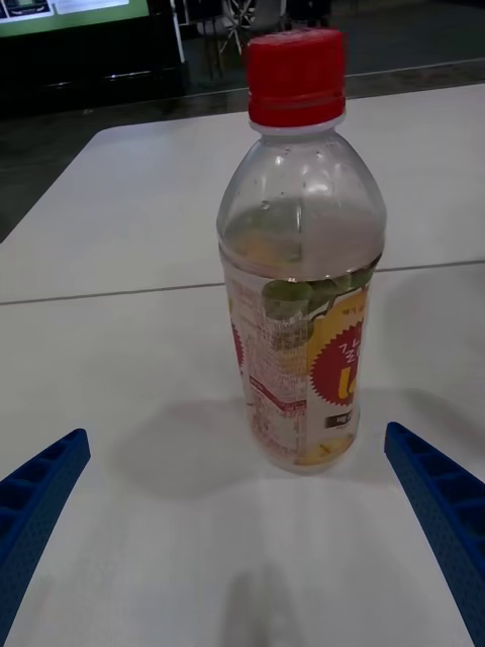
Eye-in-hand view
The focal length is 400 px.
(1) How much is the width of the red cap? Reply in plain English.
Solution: About 3.1cm, judging by the image.
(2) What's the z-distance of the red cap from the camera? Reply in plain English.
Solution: 11.8cm or so.
